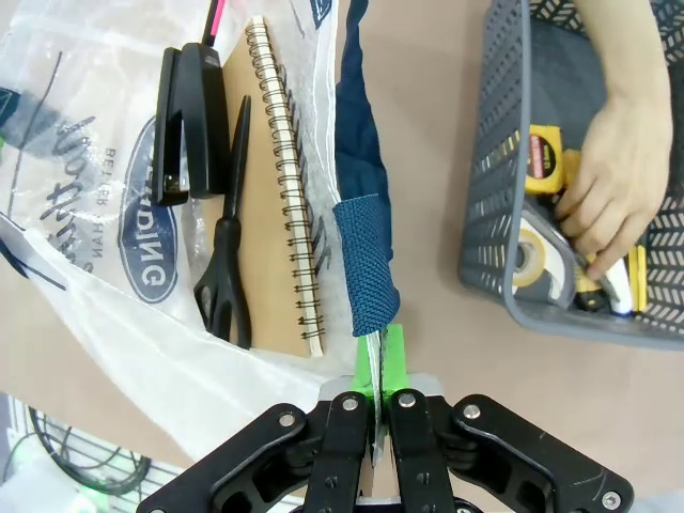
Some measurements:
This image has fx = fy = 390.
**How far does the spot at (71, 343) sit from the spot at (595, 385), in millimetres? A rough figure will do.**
544

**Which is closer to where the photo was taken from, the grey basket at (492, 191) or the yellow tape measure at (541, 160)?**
grey basket

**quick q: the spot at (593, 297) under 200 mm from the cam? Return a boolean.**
False

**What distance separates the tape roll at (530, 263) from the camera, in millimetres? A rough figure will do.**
306

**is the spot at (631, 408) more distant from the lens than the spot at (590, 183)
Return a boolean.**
True

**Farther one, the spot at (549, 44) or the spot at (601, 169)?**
spot at (549, 44)

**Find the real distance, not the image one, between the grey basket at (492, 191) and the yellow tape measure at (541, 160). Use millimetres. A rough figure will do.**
93

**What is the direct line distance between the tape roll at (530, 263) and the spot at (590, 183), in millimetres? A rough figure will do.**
87

